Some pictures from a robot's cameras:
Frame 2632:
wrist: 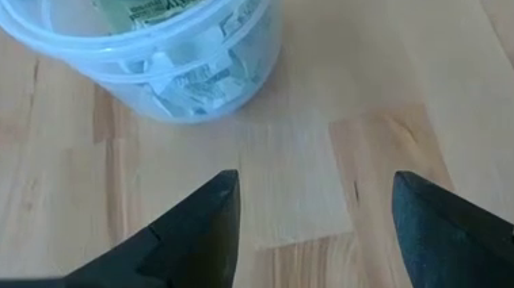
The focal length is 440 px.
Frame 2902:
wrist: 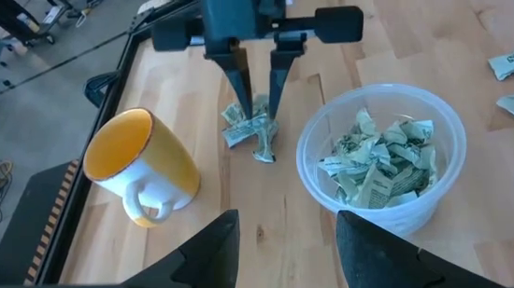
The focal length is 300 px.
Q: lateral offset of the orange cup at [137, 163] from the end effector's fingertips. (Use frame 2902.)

Looks like 121 mm to the left.

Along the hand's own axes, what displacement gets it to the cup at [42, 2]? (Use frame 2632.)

The cup at [42, 2] is 95 mm to the left, 40 mm up and 65 mm forward.

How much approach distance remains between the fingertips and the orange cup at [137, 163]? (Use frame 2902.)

Roughly 159 mm.

